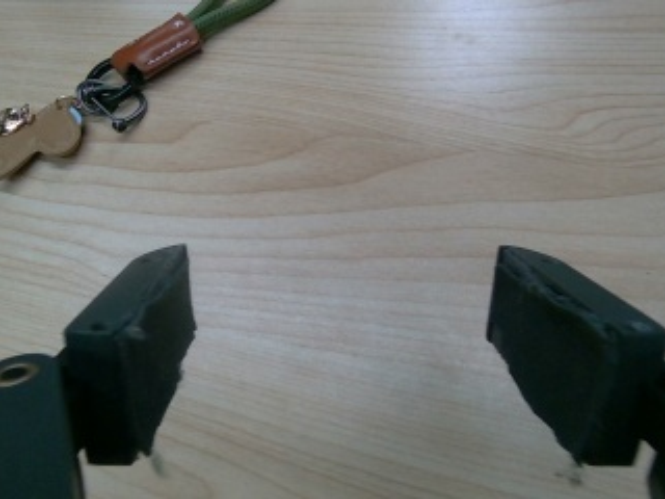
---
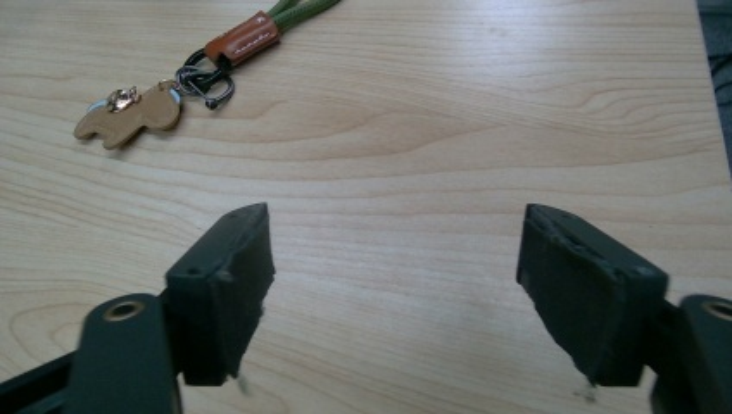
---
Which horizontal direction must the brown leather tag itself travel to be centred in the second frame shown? right
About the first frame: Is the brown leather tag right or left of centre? left
